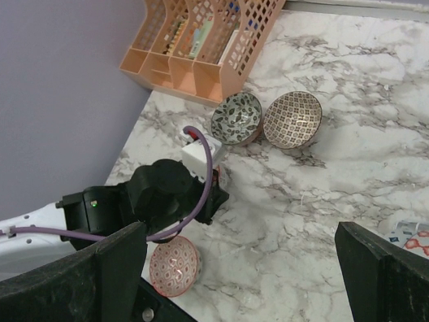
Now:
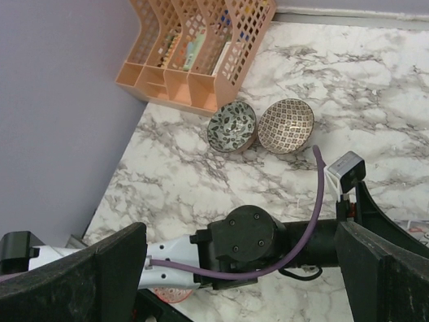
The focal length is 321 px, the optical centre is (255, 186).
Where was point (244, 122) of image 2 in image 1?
[250, 114]
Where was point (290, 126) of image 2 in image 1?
[297, 120]
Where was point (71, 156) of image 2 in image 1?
[72, 143]
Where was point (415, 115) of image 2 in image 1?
[428, 113]
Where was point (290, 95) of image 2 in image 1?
[298, 87]
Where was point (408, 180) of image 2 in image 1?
[417, 181]
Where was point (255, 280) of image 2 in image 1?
moved
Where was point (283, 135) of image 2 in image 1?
[289, 129]
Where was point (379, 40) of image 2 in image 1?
[393, 32]
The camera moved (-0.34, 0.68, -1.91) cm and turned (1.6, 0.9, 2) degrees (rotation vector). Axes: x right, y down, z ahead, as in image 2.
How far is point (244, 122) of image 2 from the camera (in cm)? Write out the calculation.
Match in image 1: (250, 114)
Lens distortion: small
With the camera's turn undone = (250, 114) rotated by (-1.6, -0.9, -2) degrees = (243, 124)
Disparity in y = 124 − 122 = 2 px, too small to triangulate
Estimated depth ≈ 71.1 cm
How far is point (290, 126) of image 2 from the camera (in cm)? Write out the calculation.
Match in image 1: (297, 120)
Lens distortion: small
With the camera's turn undone = (297, 120) rotated by (-1.6, -0.9, -2) degrees = (290, 128)
Disparity in y = 128 − 126 = 2 px, too small to triangulate
Estimated depth ≈ 64.5 cm
